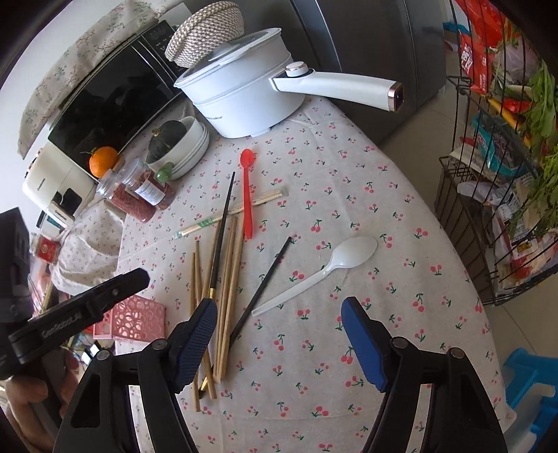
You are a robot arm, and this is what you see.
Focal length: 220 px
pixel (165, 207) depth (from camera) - 40.6 cm.
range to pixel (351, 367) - 17.4 cm.
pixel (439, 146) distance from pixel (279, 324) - 77.4 cm.
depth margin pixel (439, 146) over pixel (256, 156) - 18.3 cm.
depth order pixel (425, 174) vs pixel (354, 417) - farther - Pixel (425, 174).
